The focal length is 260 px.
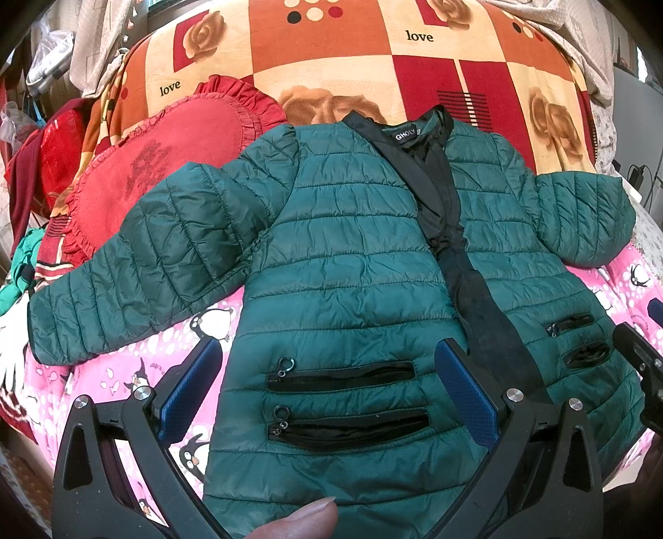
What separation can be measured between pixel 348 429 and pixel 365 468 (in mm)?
30

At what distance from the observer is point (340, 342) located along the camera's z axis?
197 millimetres

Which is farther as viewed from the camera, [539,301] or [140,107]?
[140,107]

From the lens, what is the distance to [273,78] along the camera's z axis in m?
0.35

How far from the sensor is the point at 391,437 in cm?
14.0

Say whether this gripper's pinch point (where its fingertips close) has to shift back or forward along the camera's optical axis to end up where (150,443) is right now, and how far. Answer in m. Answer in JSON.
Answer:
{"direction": "back", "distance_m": 0.086}

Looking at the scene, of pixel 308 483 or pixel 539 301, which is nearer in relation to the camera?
pixel 308 483

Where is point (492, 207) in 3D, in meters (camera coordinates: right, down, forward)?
(0.240, -0.096, 0.305)

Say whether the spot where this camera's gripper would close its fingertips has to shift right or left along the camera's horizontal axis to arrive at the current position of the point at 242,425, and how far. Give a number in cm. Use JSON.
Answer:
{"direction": "left", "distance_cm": 5.9}

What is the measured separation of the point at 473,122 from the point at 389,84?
0.17 m

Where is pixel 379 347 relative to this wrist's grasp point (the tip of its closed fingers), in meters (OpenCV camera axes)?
(0.042, 0.023, 0.060)

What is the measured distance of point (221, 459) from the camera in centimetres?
13.2

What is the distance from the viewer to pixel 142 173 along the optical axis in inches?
11.37

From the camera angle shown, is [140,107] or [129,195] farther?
[140,107]

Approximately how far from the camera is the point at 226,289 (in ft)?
0.88

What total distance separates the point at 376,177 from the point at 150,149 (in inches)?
13.79

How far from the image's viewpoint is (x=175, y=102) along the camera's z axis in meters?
0.32

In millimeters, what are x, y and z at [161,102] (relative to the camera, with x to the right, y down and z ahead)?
(-350, -363, 365)

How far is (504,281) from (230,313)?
11.73 inches

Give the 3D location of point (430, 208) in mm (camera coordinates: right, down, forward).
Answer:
(130, -82, 294)

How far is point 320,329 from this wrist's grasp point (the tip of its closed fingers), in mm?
77

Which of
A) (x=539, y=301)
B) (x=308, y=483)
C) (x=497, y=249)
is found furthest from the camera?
(x=497, y=249)

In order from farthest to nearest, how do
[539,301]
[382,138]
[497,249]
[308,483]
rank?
[382,138]
[497,249]
[539,301]
[308,483]

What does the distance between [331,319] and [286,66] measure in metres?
0.43

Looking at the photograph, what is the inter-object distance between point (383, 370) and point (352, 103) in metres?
0.40

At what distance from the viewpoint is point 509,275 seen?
0.796ft

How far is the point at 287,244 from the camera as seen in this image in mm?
275
